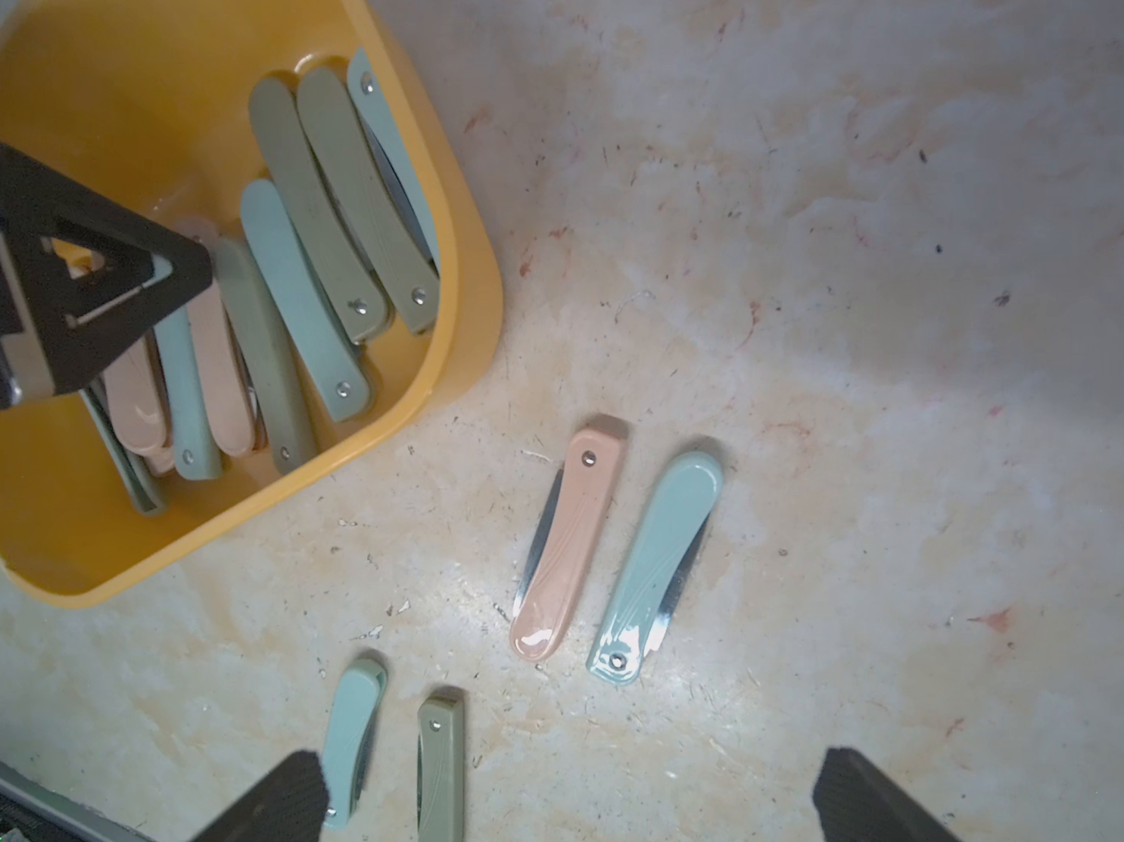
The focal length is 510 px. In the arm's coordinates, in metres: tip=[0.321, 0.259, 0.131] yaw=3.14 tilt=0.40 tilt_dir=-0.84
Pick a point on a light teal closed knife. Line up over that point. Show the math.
Light teal closed knife: pixel (658, 563)
Going straight down, the gripper lands at: (655, 558)
Offset right in the picture ≈ 0.001 m
Offset up in the picture ≈ -0.001 m
Picture right, in the arm's axes = (cos(yaw), sin(yaw)) = (cos(3.14), sin(3.14)) = (-1.000, 0.002)
Picture up, in the arm's axes = (-sin(yaw), cos(yaw)) = (-0.002, -1.000)
Move = offset right × picture right + offset up × picture up = 0.001 × (-1.000, 0.002) + (-0.001) × (-0.002, -1.000) = (-0.001, 0.001) m
Goal = tip + move = (0.321, 0.259) + (-0.001, 0.001) = (0.320, 0.260) m
Distance to move = √((-0.001)² + 0.001²) = 0.001 m
Lined up before moving (within 0.02 m)? 0.001 < 0.02, so yes
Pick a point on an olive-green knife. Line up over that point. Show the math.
Olive-green knife: pixel (439, 782)
Going straight down, the gripper lands at: (655, 558)
Offset right in the picture ≈ -0.101 m
Offset up in the picture ≈ -0.116 m
Picture right, in the arm's axes = (cos(yaw), sin(yaw)) = (cos(3.14), sin(3.14)) = (-1.000, 0.002)
Picture up, in the arm's axes = (-sin(yaw), cos(yaw)) = (-0.002, -1.000)
Move = offset right × picture right + offset up × picture up = -0.101 × (-1.000, 0.002) + (-0.116) × (-0.002, -1.000) = (0.101, 0.116) m
Goal = tip + move = (0.321, 0.259) + (0.101, 0.116) = (0.422, 0.375) m
Distance to move = √(0.101² + 0.116²) = 0.154 m
Lined up before moving (within 0.02 m)? 0.154 ≥ 0.02, so no
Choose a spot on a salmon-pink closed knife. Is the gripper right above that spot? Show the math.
Salmon-pink closed knife: pixel (568, 540)
Going straight down, the gripper lands at: (655, 558)
Offset right in the picture ≈ -0.036 m
Offset up in the picture ≈ 0.004 m
Picture right, in the arm's axes = (cos(yaw), sin(yaw)) = (cos(3.14), sin(3.14)) = (-1.000, 0.002)
Picture up, in the arm's axes = (-sin(yaw), cos(yaw)) = (-0.002, -1.000)
Move = offset right × picture right + offset up × picture up = -0.036 × (-1.000, 0.002) + 0.004 × (-0.002, -1.000) = (0.036, -0.004) m
Goal = tip + move = (0.321, 0.259) + (0.036, -0.004) = (0.357, 0.255) m
Distance to move = √(0.036² + (-0.004)²) = 0.036 m
Lined up (within 0.02 m)? 0.036 ≥ 0.02, so no
